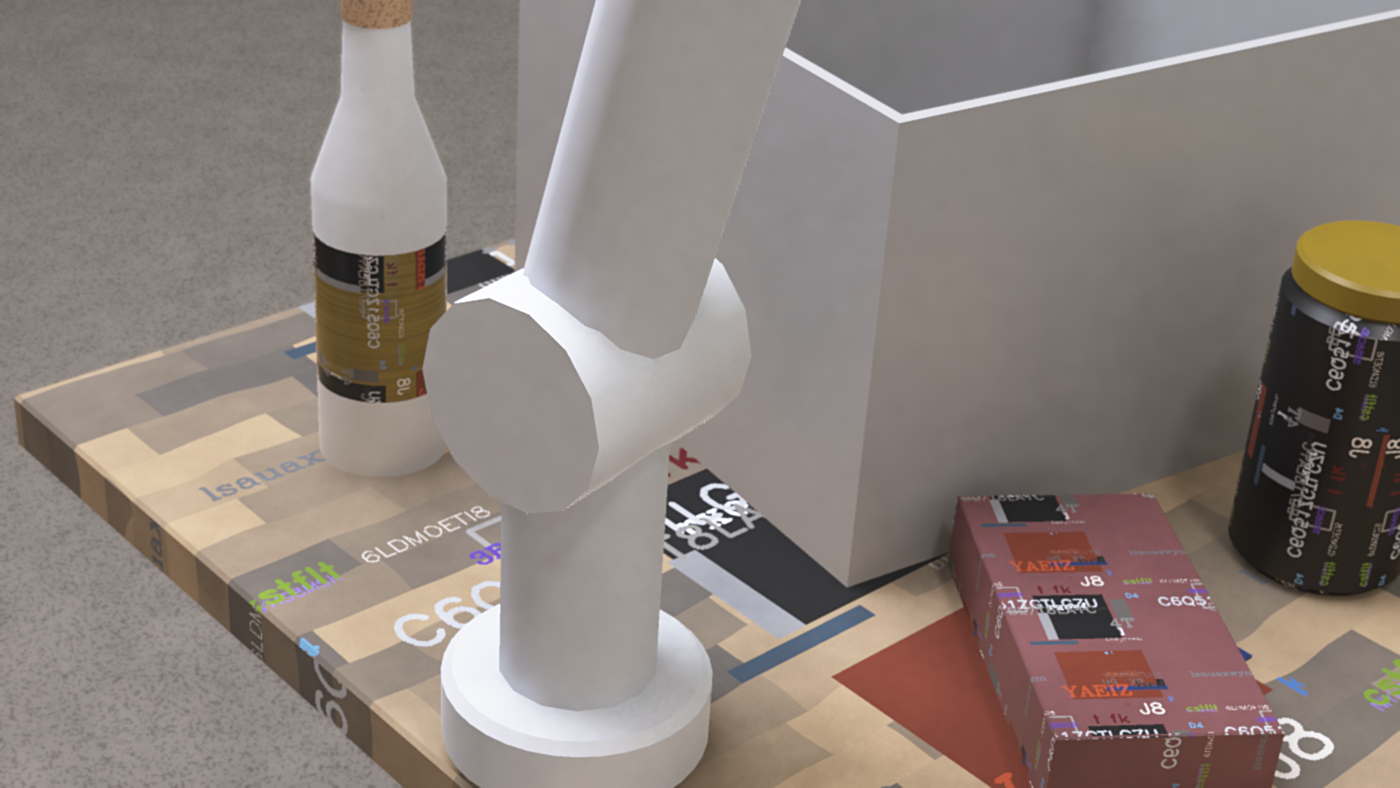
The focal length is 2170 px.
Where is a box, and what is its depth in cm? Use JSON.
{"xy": [1107, 646], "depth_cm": 86.3}
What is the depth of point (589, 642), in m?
0.797
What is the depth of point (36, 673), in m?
2.019
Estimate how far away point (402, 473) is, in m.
1.011
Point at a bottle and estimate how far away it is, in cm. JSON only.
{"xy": [377, 253], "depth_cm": 95.1}
